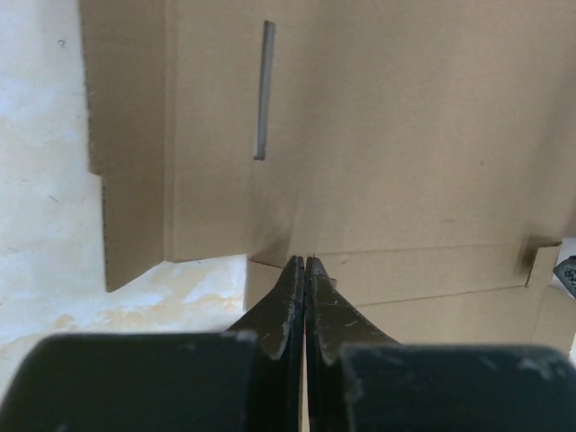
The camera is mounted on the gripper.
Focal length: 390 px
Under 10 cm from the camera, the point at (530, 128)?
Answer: nope
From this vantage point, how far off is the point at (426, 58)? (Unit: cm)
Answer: 16.6 cm
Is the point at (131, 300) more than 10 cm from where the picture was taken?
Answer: yep
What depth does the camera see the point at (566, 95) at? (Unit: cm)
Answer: 19.9 cm
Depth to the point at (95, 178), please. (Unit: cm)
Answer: 14.1 cm
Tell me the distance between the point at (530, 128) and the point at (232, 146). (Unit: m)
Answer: 0.157 m
